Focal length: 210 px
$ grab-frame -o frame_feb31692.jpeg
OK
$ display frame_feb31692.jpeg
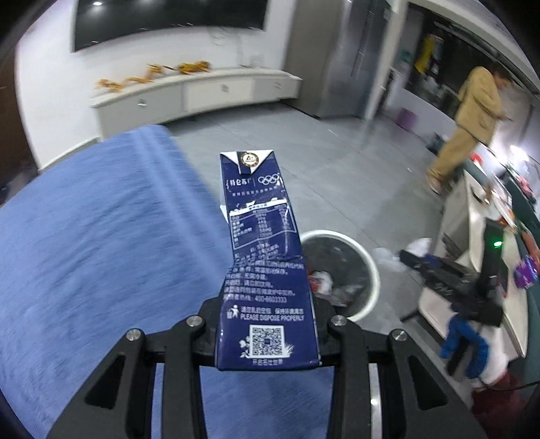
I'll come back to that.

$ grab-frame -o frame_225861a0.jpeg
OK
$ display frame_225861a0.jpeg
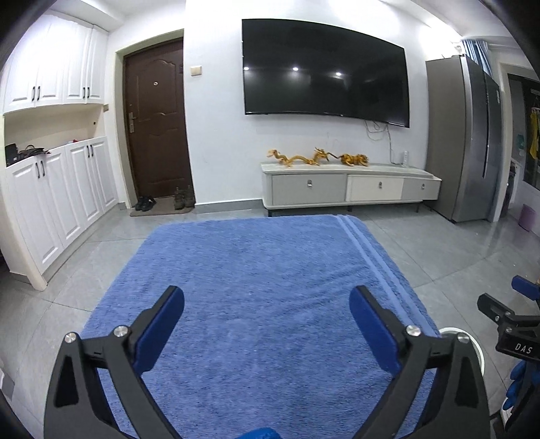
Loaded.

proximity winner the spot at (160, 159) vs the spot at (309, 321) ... the spot at (309, 321)
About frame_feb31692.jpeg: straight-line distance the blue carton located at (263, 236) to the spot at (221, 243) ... 13.1 centimetres
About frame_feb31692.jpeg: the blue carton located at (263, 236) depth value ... 10.0 centimetres
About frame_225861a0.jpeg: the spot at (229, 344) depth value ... 24.4 centimetres
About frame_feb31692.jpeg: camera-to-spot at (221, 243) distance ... 22.1 centimetres
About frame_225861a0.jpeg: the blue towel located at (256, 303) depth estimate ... 30.9 centimetres
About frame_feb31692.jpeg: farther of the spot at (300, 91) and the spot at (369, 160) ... the spot at (300, 91)
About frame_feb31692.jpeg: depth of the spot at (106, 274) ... 17.2 centimetres
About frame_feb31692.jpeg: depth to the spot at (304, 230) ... 87.9 centimetres
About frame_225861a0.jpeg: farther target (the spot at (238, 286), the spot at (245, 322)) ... the spot at (238, 286)
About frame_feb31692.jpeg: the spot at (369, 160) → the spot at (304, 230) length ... 106.9 centimetres
